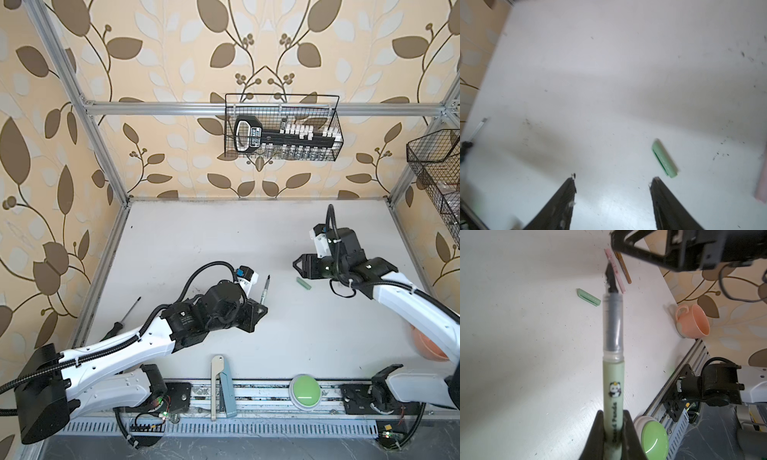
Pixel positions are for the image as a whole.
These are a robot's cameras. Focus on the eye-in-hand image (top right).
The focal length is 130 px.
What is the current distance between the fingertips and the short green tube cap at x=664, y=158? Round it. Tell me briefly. Approximately 15 cm.
